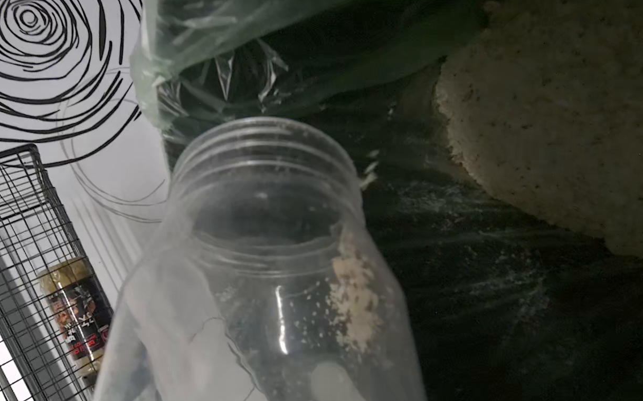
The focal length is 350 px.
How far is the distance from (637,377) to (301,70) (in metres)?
0.159

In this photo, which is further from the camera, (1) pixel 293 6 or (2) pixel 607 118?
(2) pixel 607 118

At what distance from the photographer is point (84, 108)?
0.386 metres

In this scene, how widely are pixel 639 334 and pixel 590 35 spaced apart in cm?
11.9

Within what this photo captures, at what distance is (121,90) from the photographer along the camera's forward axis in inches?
16.23

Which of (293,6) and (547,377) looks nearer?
(293,6)

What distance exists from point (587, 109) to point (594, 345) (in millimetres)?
99

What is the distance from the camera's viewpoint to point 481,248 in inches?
7.18

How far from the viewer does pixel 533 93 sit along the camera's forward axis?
8.01 inches

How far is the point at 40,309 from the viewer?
0.310 meters

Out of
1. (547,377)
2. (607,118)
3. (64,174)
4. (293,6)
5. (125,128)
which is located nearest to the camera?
(293,6)

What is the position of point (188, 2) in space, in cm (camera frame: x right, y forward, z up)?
(-3.4, 8.9, 4.7)

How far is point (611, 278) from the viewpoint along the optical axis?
18.8cm

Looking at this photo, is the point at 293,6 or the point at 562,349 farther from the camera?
the point at 562,349

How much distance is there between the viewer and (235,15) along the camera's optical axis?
0.093 m

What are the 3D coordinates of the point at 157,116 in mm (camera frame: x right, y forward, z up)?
(-58, 118, 28)

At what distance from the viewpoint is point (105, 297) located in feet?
0.750

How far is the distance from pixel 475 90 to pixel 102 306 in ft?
0.883

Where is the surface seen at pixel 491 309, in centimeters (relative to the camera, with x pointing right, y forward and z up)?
(7.1, 16.9, -4.5)

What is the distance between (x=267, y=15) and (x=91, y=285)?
0.723 feet

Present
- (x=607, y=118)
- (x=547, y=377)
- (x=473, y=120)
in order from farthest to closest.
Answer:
(x=473, y=120), (x=607, y=118), (x=547, y=377)

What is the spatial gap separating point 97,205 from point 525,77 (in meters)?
0.406

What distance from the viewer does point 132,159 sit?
1.341ft
